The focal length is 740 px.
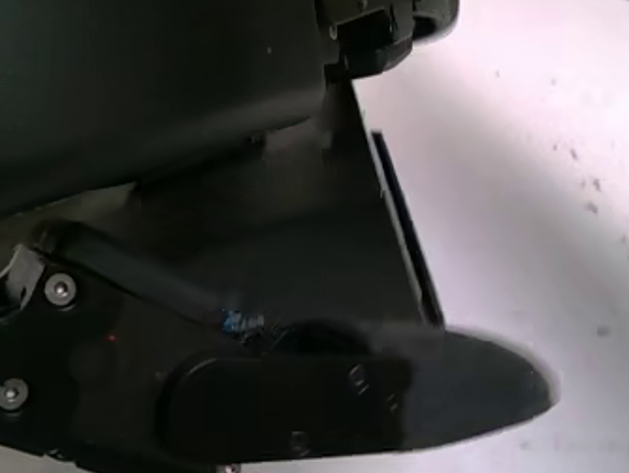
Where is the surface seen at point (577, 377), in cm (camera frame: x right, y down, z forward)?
(7.3, 4.0, 21.0)

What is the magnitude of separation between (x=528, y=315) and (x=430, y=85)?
0.393 feet

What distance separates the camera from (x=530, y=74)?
12.92 inches

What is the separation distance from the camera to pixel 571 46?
354 millimetres

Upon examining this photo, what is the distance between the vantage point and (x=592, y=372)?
21.2 centimetres

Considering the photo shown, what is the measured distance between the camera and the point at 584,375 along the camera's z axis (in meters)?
0.210

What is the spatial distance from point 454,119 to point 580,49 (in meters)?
0.099

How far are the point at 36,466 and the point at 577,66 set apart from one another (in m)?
0.283

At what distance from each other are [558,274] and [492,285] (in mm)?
25

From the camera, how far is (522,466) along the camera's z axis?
0.606 feet

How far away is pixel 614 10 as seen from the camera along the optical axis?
0.391 meters

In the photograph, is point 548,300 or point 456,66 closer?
point 548,300

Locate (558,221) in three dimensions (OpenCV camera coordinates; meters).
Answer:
(0.083, -0.005, 0.260)

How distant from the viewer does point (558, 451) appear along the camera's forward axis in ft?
0.623

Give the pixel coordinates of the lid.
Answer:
(385, 234)

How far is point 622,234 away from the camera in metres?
0.261
